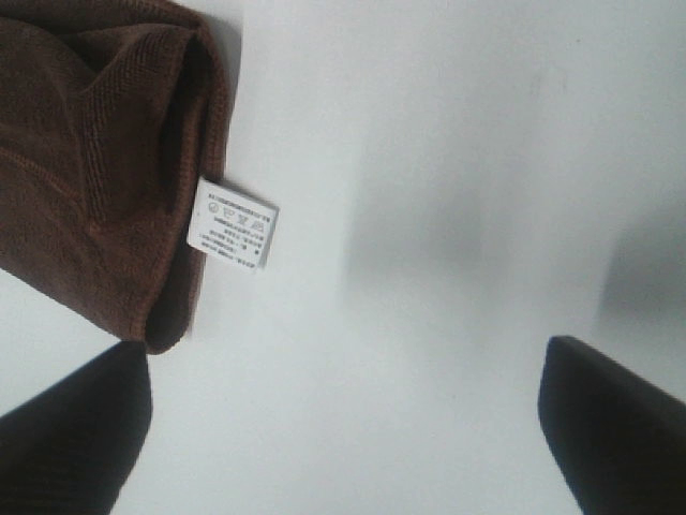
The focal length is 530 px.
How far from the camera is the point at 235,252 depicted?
0.189 m

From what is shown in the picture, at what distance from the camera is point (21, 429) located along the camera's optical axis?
0.266 feet

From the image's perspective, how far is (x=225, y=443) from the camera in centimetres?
21.9

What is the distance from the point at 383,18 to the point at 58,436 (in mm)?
129

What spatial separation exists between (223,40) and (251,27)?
0.038ft

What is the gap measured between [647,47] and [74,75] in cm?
16.7

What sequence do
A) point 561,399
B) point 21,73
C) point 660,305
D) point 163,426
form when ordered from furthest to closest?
point 163,426, point 21,73, point 660,305, point 561,399

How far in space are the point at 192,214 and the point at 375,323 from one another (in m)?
0.076

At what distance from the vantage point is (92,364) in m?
0.103

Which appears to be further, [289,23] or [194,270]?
[194,270]

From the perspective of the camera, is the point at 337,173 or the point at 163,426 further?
the point at 163,426

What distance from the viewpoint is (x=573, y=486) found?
0.353 feet

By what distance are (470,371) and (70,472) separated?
0.375 feet

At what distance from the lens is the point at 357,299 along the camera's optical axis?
0.178 m

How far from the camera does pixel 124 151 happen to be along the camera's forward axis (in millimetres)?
170

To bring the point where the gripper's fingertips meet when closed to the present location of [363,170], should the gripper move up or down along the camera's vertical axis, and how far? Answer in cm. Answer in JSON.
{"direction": "up", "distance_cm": 5.3}

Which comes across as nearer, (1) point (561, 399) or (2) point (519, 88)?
(1) point (561, 399)

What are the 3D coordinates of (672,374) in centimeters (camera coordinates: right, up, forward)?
(8.6, -3.6, 14.2)

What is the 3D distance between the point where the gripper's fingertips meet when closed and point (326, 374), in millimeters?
71

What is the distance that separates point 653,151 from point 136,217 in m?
0.161

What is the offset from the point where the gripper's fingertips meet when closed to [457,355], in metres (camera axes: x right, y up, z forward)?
(0.035, -0.005, 0.046)

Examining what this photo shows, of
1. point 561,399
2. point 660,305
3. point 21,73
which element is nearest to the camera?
point 561,399

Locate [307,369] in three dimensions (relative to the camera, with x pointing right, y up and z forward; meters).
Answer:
(-0.013, -0.047, 0.193)

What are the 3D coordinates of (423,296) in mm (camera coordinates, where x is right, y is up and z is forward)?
(25, -18, 167)

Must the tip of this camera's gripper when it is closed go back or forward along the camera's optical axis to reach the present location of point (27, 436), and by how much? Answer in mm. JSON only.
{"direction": "back", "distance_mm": 41}

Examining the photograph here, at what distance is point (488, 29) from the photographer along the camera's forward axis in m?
0.142

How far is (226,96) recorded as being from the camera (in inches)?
7.03
